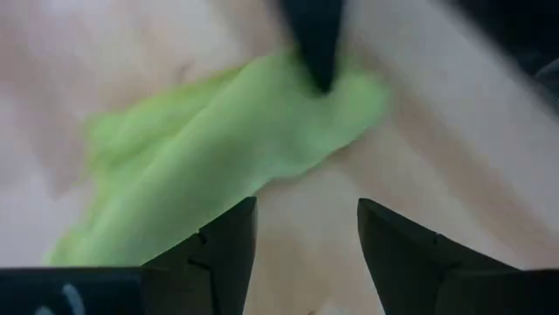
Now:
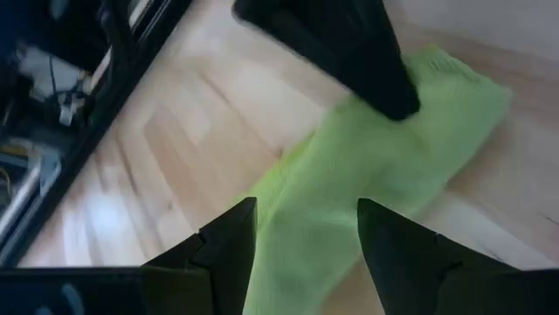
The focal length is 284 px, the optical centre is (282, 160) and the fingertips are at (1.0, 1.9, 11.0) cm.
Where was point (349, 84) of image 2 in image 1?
[304, 44]
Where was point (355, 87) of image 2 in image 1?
[307, 49]
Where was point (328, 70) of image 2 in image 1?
[289, 19]
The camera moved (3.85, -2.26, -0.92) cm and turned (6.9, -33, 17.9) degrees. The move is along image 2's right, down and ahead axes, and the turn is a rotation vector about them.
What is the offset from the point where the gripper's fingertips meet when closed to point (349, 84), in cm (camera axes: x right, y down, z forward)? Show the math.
In image 1: (304, 44)
Lens distortion: small
With the camera's turn undone = (304, 44) rotated by (-6.9, 33, -17.9) degrees = (447, 34)
Parallax in x = 447 - 349 = 98 px
Pixels from centre = 447 - 282 = 165 px
Depth = (focal length * move right - pixels from centre * move ahead) / parallax = (284 * 3.85 - 165 * (-0.92)) / 98 = (1093.4 - (-151.8)) / 98 = 1245.2 / 98 = 12.7 cm
Right of the camera = (x - centre x) * depth / focal length = (349 - 282) * 12.7 / 284 = 3.0 cm
Down from the camera = (y - centre y) * depth / focal length = (84 - 160) * 12.7 / 284 = -3.4 cm
From the fingertips = (right, down, depth) - fingertips = (3.0, -3.4, 12.7) - (1.0, 1.9, 11.0) = (2.0, -5.3, 1.7) cm
Between the fingers? no
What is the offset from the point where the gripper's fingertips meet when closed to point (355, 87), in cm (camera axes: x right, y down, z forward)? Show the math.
In image 1: (307, 49)
Lens distortion: small
With the camera's turn undone = (307, 49) rotated by (-6.9, 33, -17.9) degrees = (453, 38)
Parallax in x = 453 - 355 = 98 px
Pixels from centre = 453 - 282 = 171 px
Depth = (focal length * move right - pixels from centre * move ahead) / parallax = (284 * 3.85 - 171 * (-0.92)) / 98 = (1093.4 - (-157.32)) / 98 = 1250.72 / 98 = 12.8 cm
Right of the camera = (x - centre x) * depth / focal length = (355 - 282) * 12.8 / 284 = 3.3 cm
Down from the camera = (y - centre y) * depth / focal length = (87 - 160) * 12.8 / 284 = -3.3 cm
From the fingertips = (right, down, depth) - fingertips = (3.3, -3.3, 12.8) - (1.0, 1.9, 11.0) = (2.3, -5.2, 1.8) cm
Between the fingers? no
